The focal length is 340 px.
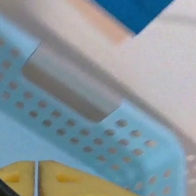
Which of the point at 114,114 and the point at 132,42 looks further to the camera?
the point at 114,114

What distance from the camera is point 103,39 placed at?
0.271m

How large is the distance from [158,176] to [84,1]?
14.3 centimetres

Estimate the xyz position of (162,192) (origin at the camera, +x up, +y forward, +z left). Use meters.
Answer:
(-0.066, 0.265, -0.044)

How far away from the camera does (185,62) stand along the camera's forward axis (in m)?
0.265

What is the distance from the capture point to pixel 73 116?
0.303 meters

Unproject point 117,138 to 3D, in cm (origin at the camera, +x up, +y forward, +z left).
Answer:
(-3.4, 31.1, -1.6)

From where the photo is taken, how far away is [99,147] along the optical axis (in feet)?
1.058

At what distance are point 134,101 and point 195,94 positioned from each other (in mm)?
49

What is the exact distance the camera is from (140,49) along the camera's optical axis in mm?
268

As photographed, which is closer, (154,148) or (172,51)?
(172,51)

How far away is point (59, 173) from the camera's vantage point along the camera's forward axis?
84mm

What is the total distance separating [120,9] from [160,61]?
0.051m

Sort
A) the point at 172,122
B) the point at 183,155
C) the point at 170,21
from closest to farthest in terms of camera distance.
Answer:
the point at 170,21 < the point at 183,155 < the point at 172,122

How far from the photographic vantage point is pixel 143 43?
0.865 ft

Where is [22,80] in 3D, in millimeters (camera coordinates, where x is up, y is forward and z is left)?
(15, 286, 64)

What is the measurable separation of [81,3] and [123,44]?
46mm

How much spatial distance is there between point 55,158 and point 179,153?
0.106m

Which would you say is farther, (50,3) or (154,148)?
(154,148)

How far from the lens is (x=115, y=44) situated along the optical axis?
0.271 meters

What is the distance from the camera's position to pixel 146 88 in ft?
0.952

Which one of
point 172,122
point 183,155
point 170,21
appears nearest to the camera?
point 170,21

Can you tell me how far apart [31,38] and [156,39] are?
9.4 centimetres
